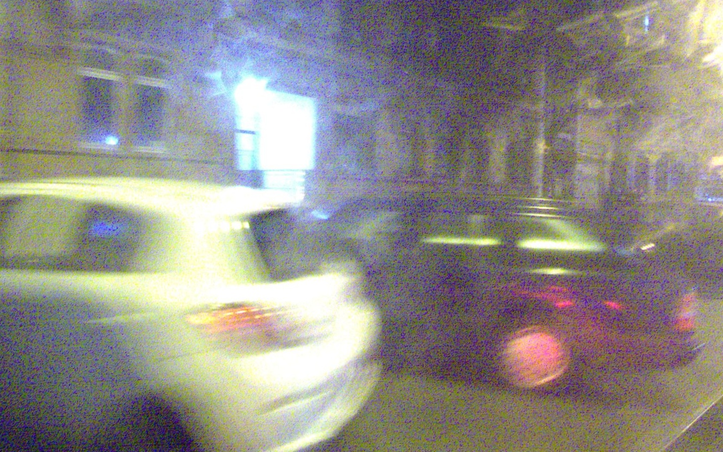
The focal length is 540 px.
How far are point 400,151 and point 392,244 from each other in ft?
49.8

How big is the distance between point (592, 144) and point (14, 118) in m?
26.3

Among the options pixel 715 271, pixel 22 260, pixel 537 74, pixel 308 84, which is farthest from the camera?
pixel 537 74

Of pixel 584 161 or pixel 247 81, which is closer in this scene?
pixel 247 81

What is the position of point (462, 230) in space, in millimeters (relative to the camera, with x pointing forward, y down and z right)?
(4368, 33, 787)

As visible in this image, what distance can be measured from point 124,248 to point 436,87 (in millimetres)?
15997

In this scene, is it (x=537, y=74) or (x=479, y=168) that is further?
(x=537, y=74)

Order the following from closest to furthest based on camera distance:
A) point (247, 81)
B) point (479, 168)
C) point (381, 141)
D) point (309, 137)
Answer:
point (247, 81) → point (309, 137) → point (381, 141) → point (479, 168)

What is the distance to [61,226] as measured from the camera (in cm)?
267

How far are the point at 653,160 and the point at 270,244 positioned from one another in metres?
36.6

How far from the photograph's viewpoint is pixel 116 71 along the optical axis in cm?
1084

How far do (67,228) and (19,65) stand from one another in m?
8.66

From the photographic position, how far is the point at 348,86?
15.6 meters

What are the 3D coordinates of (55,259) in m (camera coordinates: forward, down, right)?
(2.60, 0.17, -1.56)

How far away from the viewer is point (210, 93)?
12259 millimetres

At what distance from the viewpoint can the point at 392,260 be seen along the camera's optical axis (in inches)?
176

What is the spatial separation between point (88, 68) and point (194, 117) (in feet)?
8.11

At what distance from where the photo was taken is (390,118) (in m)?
16.9

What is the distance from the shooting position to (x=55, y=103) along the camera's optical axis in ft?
32.1

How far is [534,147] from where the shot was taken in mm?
24046

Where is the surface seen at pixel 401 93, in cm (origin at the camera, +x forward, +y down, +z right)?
(1679, -398, 121)

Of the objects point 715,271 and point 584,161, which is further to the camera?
point 584,161

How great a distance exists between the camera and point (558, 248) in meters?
5.65
